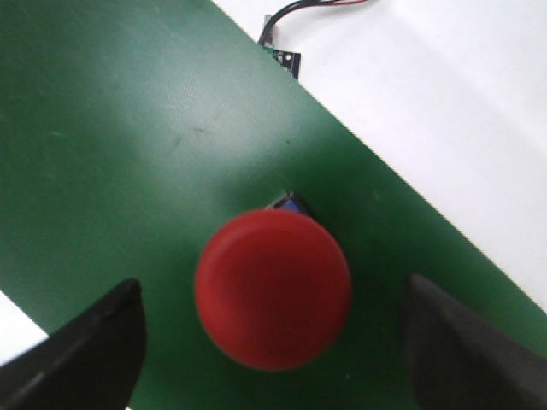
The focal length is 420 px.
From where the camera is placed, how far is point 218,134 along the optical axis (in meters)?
0.174

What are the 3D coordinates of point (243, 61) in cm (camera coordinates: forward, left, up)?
(17.1, 1.1, 5.4)

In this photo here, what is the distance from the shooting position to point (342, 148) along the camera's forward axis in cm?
17.0

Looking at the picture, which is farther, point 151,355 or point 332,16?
point 332,16

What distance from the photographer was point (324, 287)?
11.7 centimetres

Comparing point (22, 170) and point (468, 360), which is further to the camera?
point (22, 170)

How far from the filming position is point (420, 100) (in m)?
0.236

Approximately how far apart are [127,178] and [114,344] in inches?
3.56

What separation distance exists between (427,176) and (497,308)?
8.7 centimetres

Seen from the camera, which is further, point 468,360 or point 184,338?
point 184,338

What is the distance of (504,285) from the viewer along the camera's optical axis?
17.1 cm

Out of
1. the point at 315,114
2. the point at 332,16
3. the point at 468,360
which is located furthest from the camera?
the point at 332,16

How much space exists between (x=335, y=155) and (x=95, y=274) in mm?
113

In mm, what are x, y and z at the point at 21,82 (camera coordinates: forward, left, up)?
(176, 103, 47)

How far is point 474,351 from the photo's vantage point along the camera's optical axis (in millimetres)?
84

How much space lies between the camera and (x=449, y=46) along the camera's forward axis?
237 mm

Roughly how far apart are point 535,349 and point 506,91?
200 millimetres

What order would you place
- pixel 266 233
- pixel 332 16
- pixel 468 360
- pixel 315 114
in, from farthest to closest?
pixel 332 16 > pixel 315 114 > pixel 266 233 > pixel 468 360

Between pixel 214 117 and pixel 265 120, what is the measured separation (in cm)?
2.1

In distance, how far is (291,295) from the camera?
0.116 metres

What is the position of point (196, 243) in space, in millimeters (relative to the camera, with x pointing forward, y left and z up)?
(177, 32, -21)

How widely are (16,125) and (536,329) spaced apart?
0.229 meters

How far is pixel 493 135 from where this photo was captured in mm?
237
